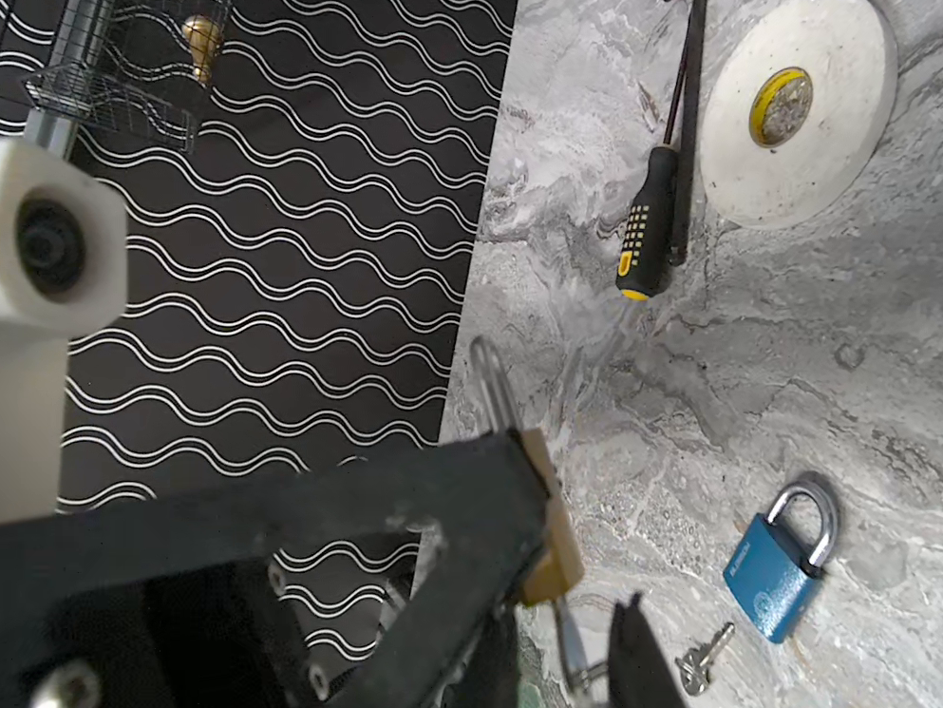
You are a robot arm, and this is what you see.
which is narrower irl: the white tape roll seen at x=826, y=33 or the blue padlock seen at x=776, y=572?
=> blue padlock
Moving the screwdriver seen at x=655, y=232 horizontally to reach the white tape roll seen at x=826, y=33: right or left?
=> right
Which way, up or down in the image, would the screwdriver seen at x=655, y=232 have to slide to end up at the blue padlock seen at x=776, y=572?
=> down
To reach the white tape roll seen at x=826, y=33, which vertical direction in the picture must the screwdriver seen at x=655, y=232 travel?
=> up
